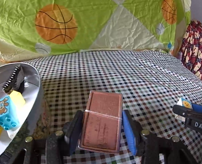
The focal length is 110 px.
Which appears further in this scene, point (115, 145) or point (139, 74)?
point (139, 74)

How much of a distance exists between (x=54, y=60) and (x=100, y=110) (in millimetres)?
322

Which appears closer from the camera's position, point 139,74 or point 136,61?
point 139,74

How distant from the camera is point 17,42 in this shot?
0.959 feet

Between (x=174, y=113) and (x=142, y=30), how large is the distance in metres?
0.400

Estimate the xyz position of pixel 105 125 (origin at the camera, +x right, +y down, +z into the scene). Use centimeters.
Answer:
(0.5, 4.7, 10.6)

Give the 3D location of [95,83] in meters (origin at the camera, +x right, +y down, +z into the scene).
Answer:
(-0.014, 0.005, 0.259)

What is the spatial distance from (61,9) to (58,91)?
11.11 inches

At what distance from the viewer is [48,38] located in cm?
33.2

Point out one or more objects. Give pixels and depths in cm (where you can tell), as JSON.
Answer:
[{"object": "round metal tin", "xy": [41, 92], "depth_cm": 13.2}, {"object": "yellow brick", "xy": [18, 98], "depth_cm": 15.6}, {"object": "blue bear brick", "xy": [4, 113]}, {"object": "black comb", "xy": [11, 76]}, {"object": "reddish-brown flat box", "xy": [103, 133], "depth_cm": 10.0}]

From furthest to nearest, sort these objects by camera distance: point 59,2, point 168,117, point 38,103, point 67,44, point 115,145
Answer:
point 67,44
point 59,2
point 168,117
point 38,103
point 115,145

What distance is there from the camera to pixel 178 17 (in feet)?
1.376

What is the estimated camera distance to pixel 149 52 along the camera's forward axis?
0.470 m

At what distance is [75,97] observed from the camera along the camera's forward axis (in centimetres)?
21.6

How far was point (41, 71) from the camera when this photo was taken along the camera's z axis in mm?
302

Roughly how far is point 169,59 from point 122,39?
258 millimetres

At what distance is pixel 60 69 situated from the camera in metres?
0.311

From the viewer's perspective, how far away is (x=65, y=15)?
302 millimetres
